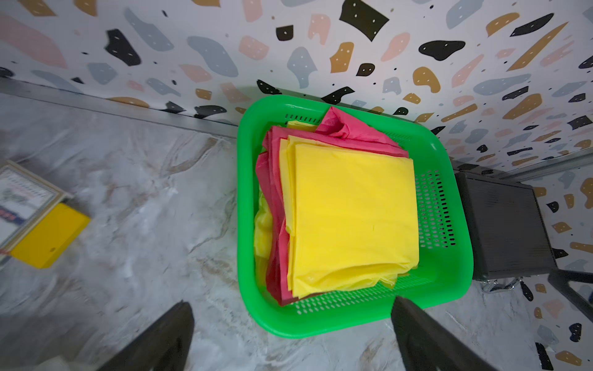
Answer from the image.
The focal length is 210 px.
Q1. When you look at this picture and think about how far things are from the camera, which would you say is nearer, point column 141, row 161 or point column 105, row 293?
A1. point column 105, row 293

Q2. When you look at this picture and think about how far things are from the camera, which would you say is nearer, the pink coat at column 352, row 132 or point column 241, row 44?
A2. point column 241, row 44

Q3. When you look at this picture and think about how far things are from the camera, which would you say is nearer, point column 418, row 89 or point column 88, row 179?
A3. point column 88, row 179

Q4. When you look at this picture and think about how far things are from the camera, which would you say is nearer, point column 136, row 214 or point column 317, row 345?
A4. point column 136, row 214

